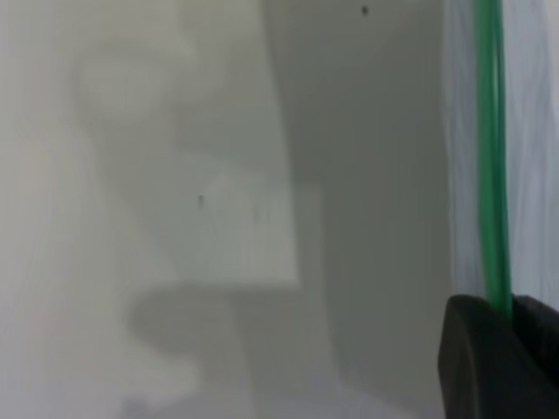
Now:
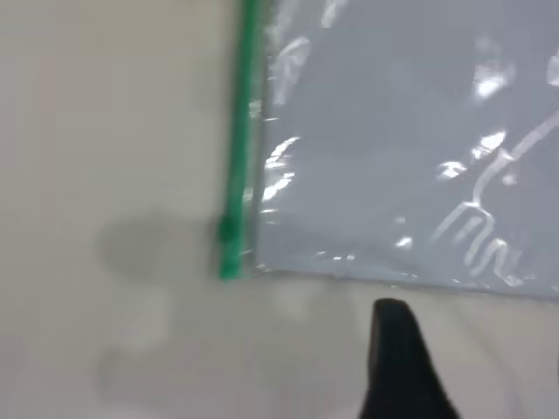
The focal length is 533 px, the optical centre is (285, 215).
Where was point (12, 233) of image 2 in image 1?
out of view
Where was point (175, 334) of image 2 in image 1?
out of view
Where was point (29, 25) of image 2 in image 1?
out of view
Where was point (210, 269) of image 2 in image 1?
out of view
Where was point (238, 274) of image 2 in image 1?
out of view
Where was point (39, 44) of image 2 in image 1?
out of view
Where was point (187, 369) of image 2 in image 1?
out of view
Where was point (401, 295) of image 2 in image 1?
out of view
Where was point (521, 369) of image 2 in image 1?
out of view
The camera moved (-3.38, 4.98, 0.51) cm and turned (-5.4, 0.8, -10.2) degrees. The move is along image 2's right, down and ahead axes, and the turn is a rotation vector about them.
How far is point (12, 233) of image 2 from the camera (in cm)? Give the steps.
Match in image 1: out of view, so can't triangulate
Depth ≈ 26.3 cm
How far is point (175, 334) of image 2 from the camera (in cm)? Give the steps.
Match in image 1: out of view, so can't triangulate
Depth ≈ 27.5 cm
